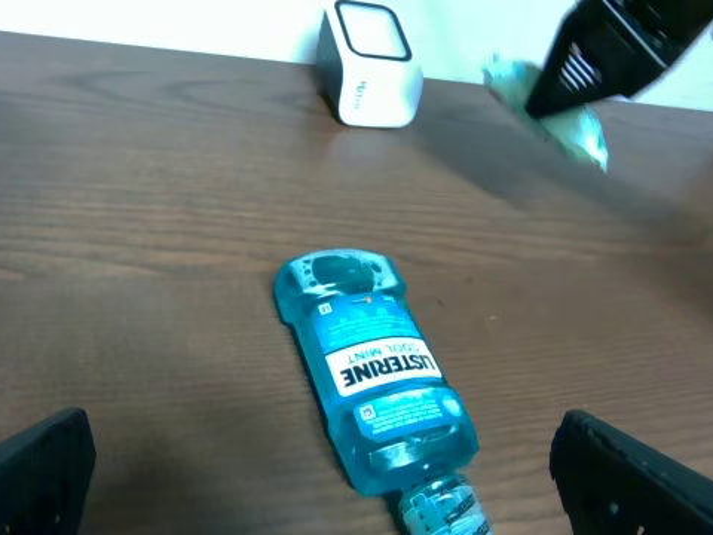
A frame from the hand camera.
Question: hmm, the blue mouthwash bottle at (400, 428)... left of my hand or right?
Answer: Right.

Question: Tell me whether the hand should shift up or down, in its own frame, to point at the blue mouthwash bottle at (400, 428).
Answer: Down.

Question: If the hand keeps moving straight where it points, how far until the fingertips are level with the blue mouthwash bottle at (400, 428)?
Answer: 88 mm.

